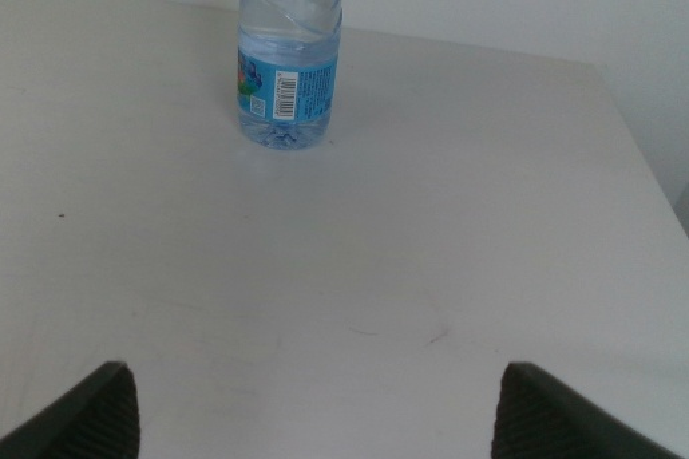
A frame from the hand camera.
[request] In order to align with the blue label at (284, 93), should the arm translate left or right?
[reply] Pretty sure it's left.
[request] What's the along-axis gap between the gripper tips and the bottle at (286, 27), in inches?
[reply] Roughly 11.1 in.
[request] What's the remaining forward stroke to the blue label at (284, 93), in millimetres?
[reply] 279 mm along the approach axis.
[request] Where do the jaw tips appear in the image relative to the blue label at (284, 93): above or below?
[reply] In the image, the jaw tips are below the blue label at (284, 93).
